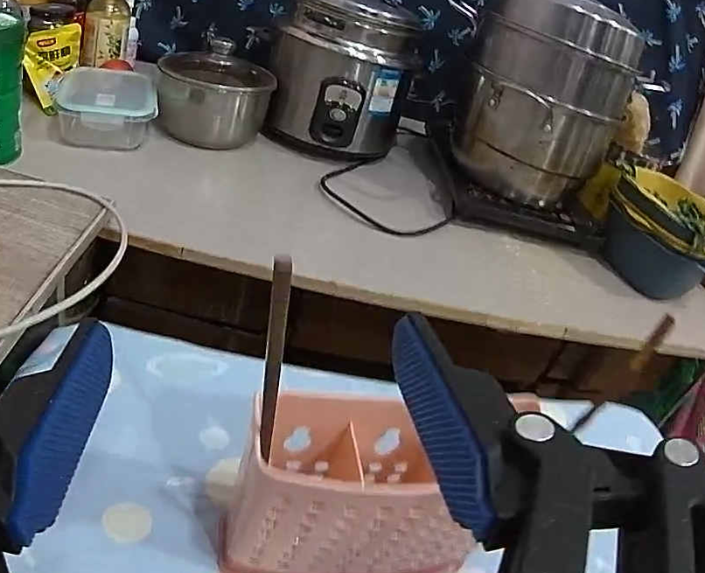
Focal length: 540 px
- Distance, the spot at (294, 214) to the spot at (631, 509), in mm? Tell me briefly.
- It comes to 638 millimetres.
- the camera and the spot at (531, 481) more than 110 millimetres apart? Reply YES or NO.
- NO
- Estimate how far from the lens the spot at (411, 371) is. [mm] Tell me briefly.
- About 119 millimetres.
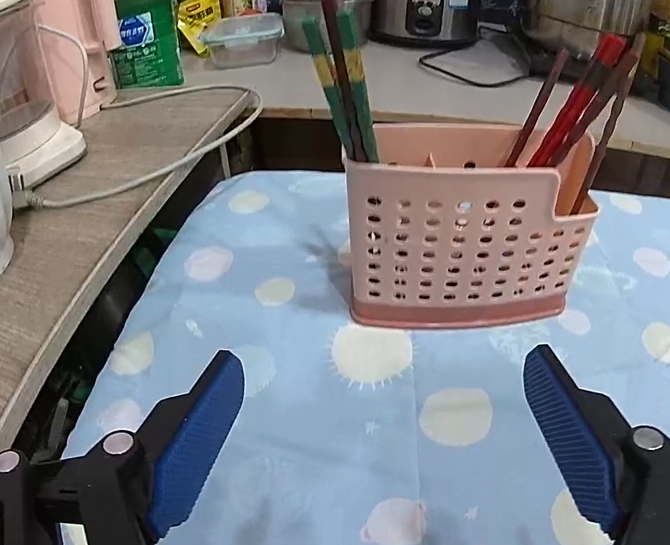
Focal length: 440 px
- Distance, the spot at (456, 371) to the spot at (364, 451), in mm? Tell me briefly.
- It comes to 93 millimetres.
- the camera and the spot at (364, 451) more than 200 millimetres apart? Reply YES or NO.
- YES
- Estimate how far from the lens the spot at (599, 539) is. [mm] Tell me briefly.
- About 203 millimetres.
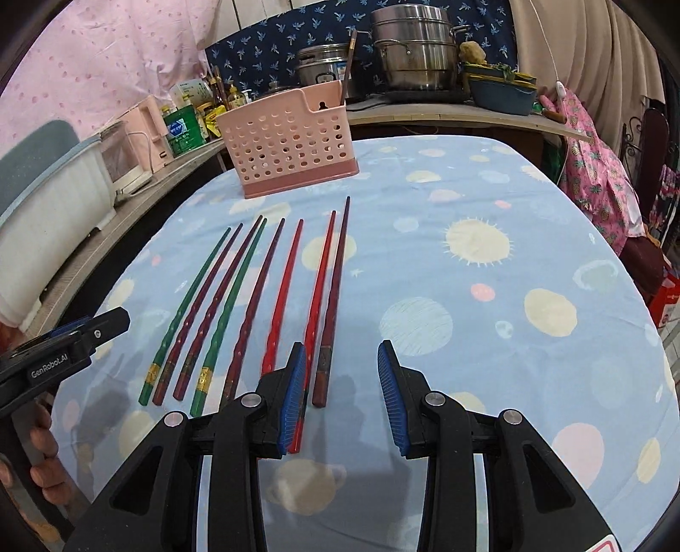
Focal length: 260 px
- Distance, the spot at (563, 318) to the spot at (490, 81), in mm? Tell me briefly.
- It comes to 734 millimetres.
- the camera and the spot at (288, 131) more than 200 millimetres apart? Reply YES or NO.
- YES
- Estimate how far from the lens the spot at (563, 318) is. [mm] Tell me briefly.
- About 141 millimetres.
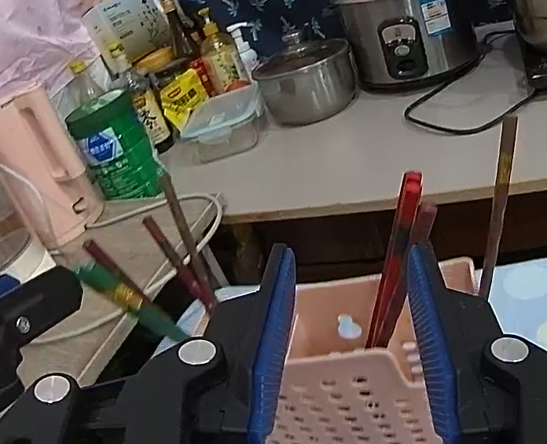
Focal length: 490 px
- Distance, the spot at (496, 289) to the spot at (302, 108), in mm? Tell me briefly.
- It comes to 514 millimetres.
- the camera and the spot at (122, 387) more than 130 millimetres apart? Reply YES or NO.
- NO
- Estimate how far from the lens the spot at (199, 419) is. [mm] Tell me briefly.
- About 74 millimetres.
